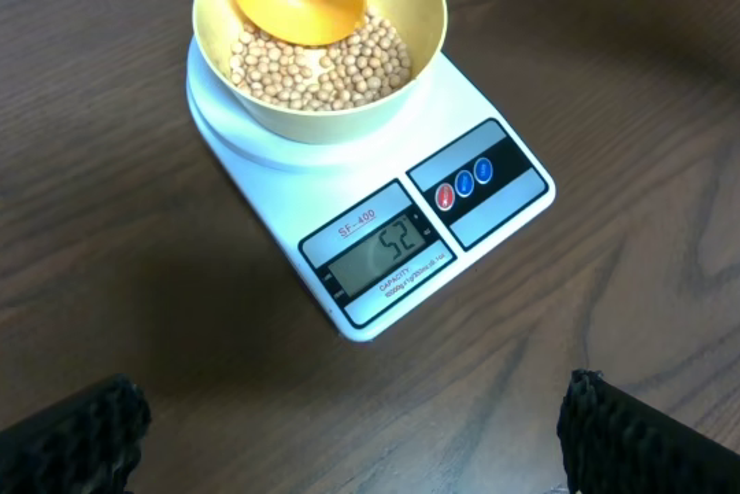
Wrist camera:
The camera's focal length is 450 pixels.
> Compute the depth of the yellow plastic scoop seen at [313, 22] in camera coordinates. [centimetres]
Close to 24.1 centimetres.
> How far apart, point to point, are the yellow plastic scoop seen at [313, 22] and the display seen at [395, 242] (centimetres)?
Looks like 12.7 centimetres.
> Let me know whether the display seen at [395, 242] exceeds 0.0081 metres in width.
Yes
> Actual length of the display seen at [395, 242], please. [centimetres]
Approximately 5.1 centimetres.
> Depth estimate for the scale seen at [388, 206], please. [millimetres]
Around 244 millimetres.
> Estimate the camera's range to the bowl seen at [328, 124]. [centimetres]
The bowl seen at [328, 124] sits about 21.3 centimetres away.
